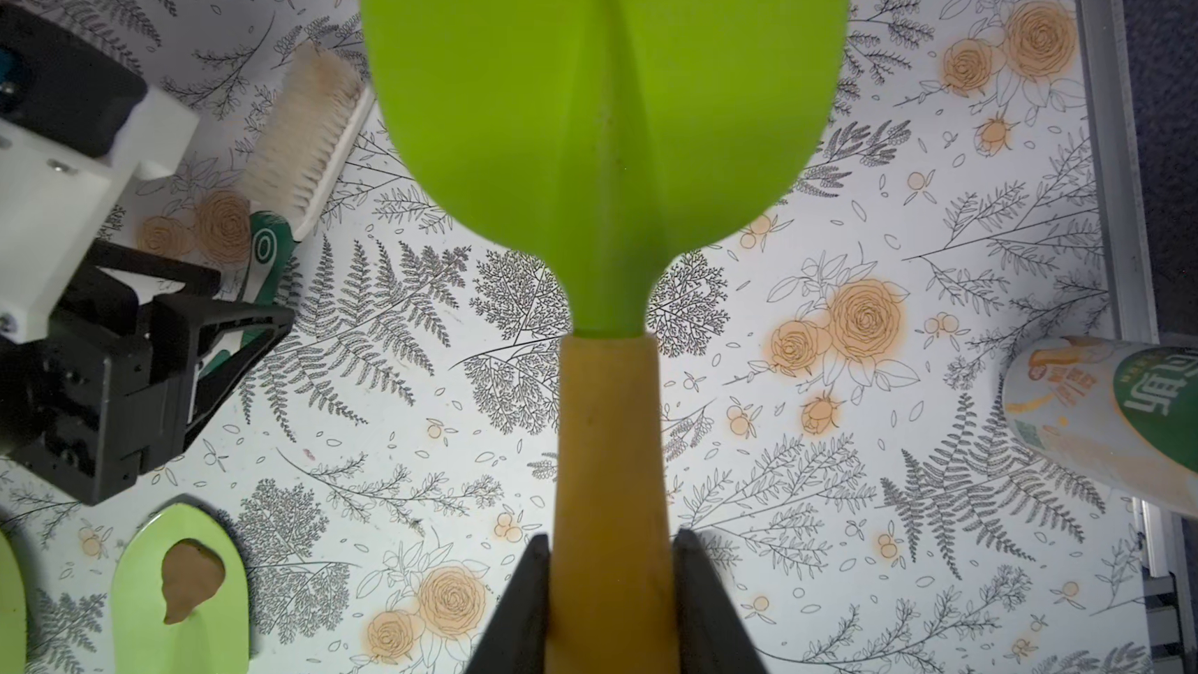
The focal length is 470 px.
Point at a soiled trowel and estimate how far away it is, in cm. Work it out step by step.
Location: (179, 580)
Edge pixels: (111, 608), (248, 602)
Size in the image = sqrt((248 - 111)^2 + (608 - 602)^2) = 137 px
Real size: about 7.7 cm
Distance = focal length * real size / size in the image = 470 * 7.7 / 137 = 26.4 cm
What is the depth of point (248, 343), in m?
0.241
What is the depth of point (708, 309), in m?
0.264
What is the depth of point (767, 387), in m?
0.265
